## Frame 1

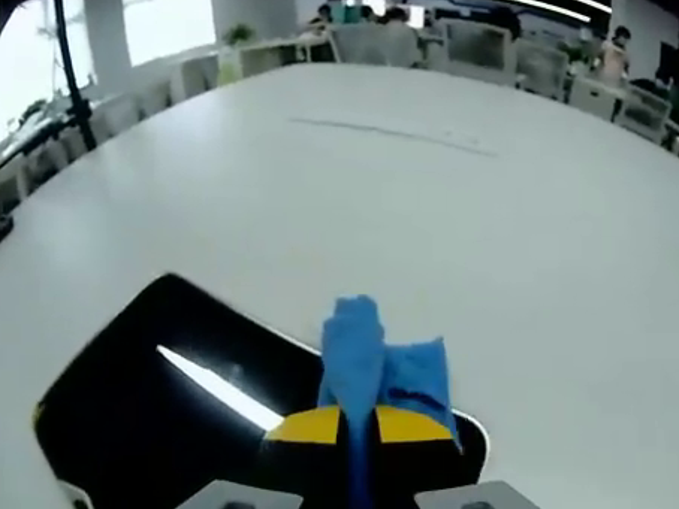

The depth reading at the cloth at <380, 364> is 0.114 m.
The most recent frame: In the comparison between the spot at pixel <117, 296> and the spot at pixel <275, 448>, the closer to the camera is the spot at pixel <275, 448>.
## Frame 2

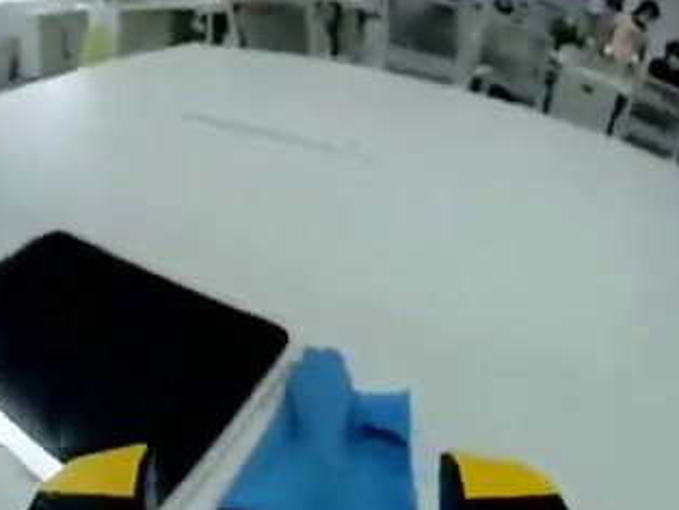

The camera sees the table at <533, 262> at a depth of 0.403 m.
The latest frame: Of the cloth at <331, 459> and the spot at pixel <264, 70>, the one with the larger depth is the spot at pixel <264, 70>.
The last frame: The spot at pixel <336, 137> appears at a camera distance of 0.608 m.
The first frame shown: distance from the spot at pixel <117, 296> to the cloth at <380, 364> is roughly 0.204 m
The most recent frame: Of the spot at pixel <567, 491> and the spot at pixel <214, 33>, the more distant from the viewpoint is the spot at pixel <214, 33>.
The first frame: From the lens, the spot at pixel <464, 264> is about 0.206 m away.
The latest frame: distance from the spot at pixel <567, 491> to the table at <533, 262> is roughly 0.237 m
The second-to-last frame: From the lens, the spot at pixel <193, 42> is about 4.019 m away.
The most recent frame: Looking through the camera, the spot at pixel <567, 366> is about 0.292 m away.
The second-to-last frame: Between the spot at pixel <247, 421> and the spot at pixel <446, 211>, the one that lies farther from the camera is the spot at pixel <446, 211>.
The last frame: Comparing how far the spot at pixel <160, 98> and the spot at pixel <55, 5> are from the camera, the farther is the spot at pixel <55, 5>.
